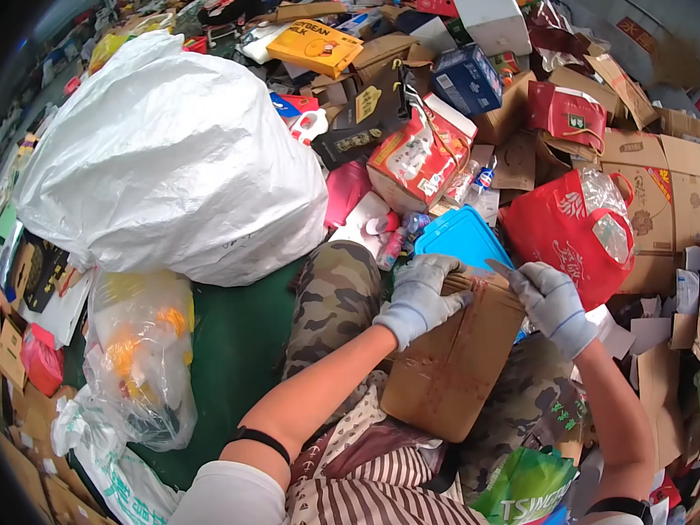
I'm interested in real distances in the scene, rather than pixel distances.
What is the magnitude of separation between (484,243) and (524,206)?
219mm

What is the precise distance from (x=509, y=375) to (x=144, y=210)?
2.248ft

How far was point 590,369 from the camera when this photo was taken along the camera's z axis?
20.8 cm

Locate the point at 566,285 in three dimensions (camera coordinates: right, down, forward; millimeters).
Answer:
(249, 26, 252)

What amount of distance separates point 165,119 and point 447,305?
1.612ft

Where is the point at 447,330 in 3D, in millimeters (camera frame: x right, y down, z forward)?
(147, 105, 399)

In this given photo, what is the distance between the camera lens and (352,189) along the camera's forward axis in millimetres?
979

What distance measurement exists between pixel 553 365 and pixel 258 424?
0.448 meters

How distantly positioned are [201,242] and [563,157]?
1.109 metres

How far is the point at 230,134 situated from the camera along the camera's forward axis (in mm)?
398

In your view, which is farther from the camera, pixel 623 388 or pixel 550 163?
pixel 550 163

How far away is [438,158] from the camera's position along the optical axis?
0.785m

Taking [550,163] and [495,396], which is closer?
[495,396]

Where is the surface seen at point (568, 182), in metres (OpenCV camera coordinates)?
(0.673, -0.263, 0.647)

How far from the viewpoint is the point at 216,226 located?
1.584 feet

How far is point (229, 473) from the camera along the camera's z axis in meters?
0.176

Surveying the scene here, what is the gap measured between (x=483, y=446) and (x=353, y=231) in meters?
0.709

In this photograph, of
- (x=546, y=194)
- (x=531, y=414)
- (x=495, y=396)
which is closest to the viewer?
(x=531, y=414)

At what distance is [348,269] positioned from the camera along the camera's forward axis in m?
0.409

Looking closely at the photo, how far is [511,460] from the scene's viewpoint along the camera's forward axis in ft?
1.548

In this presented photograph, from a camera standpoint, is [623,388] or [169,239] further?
[169,239]

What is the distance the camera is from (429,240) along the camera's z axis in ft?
2.413

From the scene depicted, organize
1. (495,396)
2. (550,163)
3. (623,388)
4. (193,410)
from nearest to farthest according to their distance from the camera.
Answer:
1. (623,388)
2. (495,396)
3. (193,410)
4. (550,163)
